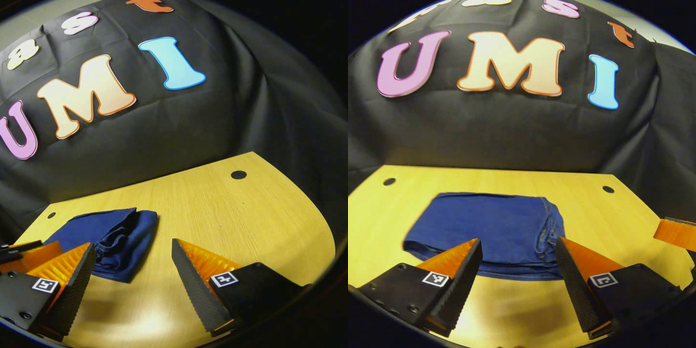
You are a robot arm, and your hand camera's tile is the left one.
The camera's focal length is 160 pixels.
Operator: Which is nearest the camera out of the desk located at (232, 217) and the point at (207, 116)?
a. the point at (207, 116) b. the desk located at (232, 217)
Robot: b.
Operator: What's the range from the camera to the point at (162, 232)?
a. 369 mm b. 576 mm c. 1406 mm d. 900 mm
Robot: a.
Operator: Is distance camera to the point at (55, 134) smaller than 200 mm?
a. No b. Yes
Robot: a.
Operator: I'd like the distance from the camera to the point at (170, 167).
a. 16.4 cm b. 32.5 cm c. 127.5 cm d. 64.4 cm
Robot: d.
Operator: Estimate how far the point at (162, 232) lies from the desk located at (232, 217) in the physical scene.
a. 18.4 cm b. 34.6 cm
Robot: a.
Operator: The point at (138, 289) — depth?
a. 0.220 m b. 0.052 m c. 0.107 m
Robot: a.
